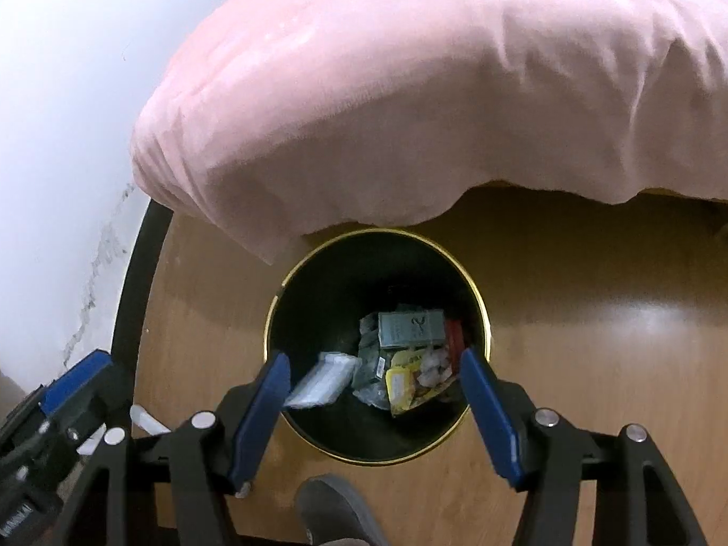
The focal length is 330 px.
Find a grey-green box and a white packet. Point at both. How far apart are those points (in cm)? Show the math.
Grey-green box: at (411, 329), depth ≈ 49.1 cm
White packet: at (322, 378), depth ≈ 40.0 cm
Difference across the image ≈ 13.3 cm
Depth difference = 49.1 - 40.0 = 9.1 cm
Distance = sqrt(difference across the image^2 + depth difference^2) = sqrt(13.3^2 + 9.1^2) = 16.1 cm
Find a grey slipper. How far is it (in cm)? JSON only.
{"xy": [342, 521], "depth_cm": 44.8}
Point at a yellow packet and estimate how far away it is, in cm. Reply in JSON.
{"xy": [407, 386], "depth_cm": 46.8}
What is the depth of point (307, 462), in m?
0.552
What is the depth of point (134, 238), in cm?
84.7
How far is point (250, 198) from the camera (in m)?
0.332
